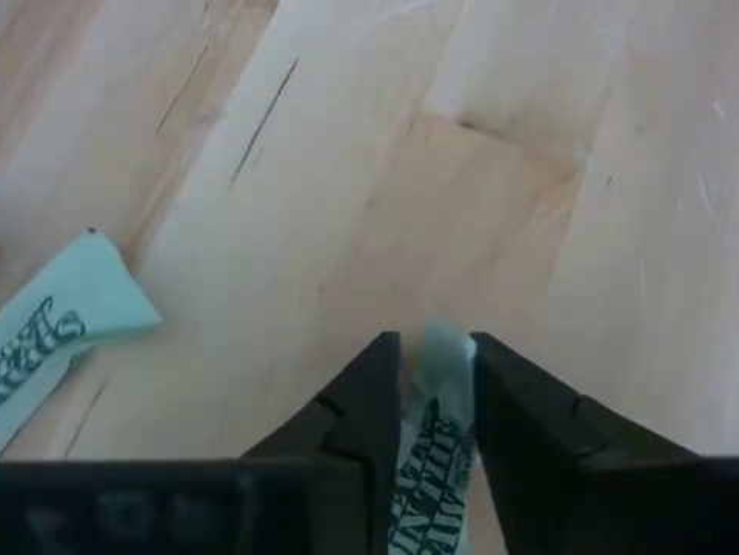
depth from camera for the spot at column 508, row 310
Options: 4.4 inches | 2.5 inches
4.4 inches
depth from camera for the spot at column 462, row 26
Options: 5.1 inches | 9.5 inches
5.1 inches
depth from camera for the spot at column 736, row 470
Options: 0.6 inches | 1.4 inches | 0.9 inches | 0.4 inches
1.4 inches
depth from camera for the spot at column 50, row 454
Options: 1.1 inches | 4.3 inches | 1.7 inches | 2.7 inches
4.3 inches
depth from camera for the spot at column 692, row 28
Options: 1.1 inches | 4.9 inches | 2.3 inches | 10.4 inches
4.9 inches
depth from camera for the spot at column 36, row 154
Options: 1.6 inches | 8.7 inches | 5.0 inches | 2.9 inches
5.0 inches
